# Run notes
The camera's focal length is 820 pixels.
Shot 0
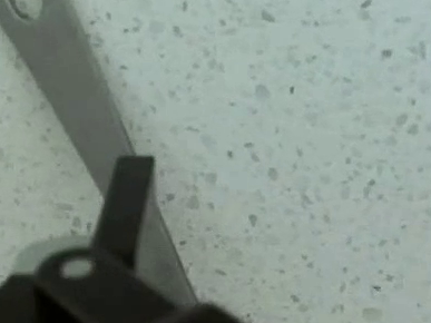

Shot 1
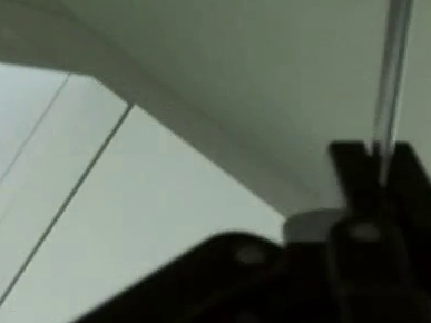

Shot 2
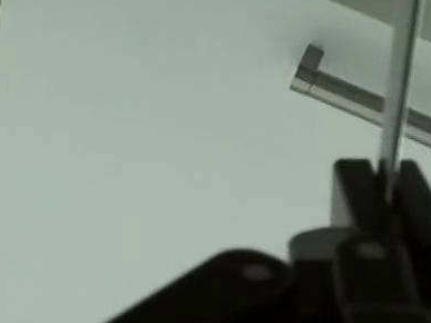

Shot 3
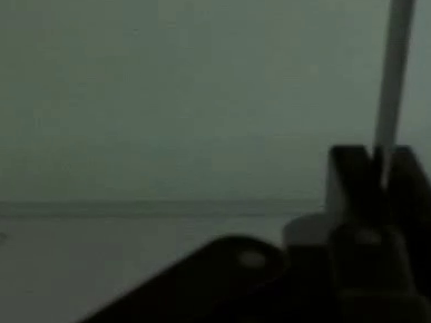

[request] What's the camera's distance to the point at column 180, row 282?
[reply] 0.111 m
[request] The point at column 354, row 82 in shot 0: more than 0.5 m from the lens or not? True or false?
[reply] false
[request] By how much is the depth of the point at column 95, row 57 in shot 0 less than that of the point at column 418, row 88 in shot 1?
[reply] 0.555 m
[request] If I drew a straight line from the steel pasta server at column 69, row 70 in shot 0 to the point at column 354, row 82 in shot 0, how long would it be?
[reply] 0.084 m
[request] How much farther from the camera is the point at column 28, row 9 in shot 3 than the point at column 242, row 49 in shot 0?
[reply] 0.335 m
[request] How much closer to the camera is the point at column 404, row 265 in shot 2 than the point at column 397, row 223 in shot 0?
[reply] 0.133 m
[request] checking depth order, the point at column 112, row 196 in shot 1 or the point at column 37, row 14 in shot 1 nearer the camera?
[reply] the point at column 112, row 196 in shot 1
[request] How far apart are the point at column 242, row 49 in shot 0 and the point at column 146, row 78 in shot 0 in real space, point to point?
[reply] 0.031 m
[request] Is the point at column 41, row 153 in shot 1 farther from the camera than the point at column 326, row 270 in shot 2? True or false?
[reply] true
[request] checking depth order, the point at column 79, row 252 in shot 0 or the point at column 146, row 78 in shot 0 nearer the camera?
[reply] the point at column 79, row 252 in shot 0
